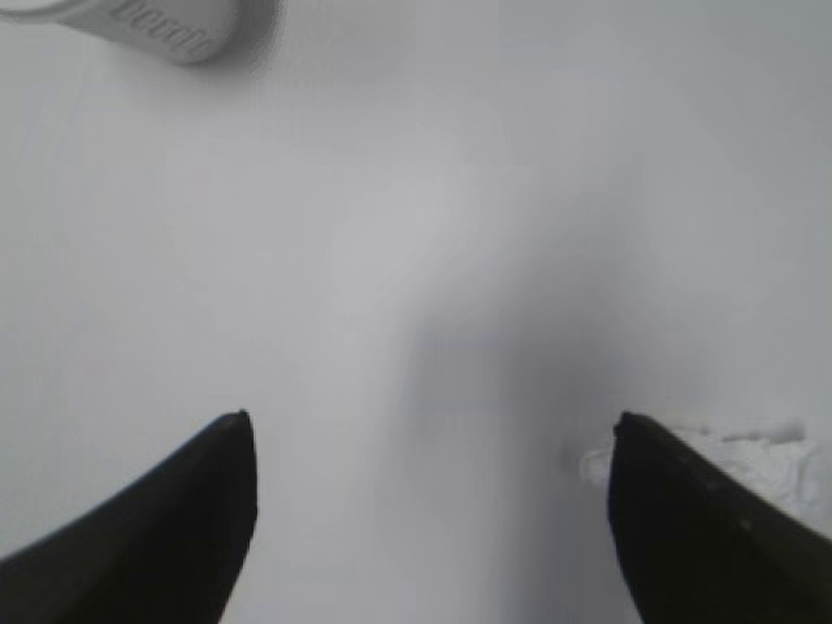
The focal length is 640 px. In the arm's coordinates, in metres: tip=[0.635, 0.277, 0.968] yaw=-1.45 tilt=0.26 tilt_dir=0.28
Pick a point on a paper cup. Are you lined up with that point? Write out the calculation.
Paper cup: at (186, 31)
Spot straight below the gripper: (441, 319)
Gap right in the picture ≈ -0.109 m
Gap up in the picture ≈ 0.125 m
Picture right, in the arm's axes = (cos(yaw), sin(yaw)) = (cos(-1.45), sin(-1.45)) = (0.121, -0.993)
Picture up, in the arm's axes = (-sin(yaw), cos(yaw)) = (0.993, 0.121)
Move = gap right × picture right + gap up × picture up = -0.109 × (0.121, -0.993) + 0.125 × (0.993, 0.121) = (0.111, 0.123) m
Target = tip + move = (0.635, 0.277) + (0.111, 0.123) = (0.746, 0.400) m
Length of the move = √(0.111² + 0.123²) = 0.166 m
Lined up (within 0.02 m)? 0.166 ≥ 0.02, so no
